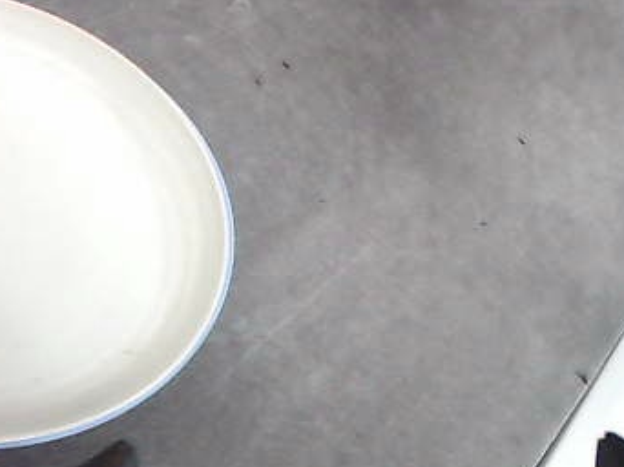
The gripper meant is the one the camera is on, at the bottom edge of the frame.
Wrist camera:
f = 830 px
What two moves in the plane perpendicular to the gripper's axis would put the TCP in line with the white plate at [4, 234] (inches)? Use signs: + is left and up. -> 5.9, -1.5
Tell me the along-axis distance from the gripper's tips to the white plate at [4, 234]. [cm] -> 21.9
